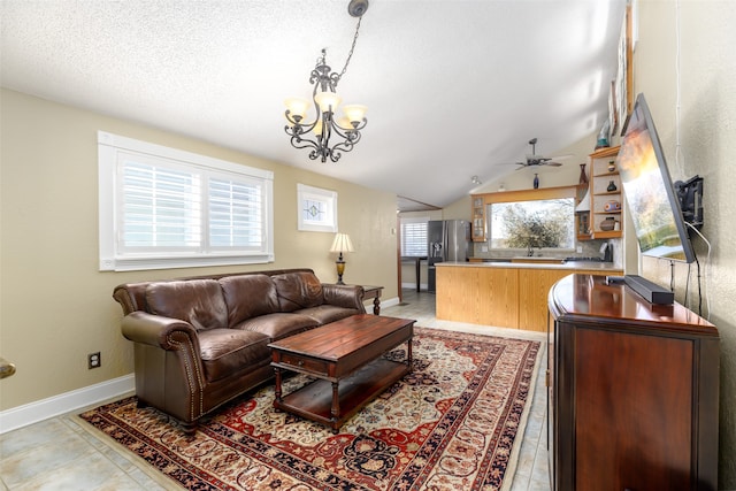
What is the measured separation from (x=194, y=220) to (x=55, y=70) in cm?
143

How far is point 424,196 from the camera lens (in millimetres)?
6773

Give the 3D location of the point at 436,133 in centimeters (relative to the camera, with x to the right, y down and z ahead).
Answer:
(90, -147, 426)

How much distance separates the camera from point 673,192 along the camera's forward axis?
1.07 meters

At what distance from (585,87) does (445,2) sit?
275cm

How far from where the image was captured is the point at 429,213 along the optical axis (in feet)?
27.6

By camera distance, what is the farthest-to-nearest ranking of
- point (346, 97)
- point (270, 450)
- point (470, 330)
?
1. point (470, 330)
2. point (346, 97)
3. point (270, 450)

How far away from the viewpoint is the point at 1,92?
6.88 feet

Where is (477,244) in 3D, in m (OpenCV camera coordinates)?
(2.50, -0.03, 7.34)

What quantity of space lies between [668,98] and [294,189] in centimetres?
361

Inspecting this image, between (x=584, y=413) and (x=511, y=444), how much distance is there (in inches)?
43.4

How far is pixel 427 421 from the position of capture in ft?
6.88

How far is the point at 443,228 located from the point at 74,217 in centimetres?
634

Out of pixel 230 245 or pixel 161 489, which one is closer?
pixel 161 489

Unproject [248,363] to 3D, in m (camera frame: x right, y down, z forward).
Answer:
(-0.87, 0.87, 2.36)

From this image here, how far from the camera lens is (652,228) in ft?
4.62

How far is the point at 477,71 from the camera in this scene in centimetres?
314

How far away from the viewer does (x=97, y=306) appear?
2.52 m

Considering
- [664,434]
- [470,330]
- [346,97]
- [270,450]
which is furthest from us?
[470,330]

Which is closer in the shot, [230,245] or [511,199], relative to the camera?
[230,245]

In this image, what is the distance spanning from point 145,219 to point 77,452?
1706 mm

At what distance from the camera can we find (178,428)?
6.78 ft
